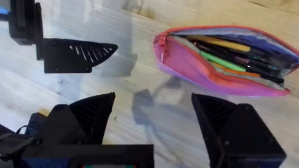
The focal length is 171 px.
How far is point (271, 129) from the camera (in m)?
0.31
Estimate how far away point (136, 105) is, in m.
0.36
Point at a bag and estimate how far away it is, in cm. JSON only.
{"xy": [210, 70], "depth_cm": 26.0}
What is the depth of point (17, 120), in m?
0.41
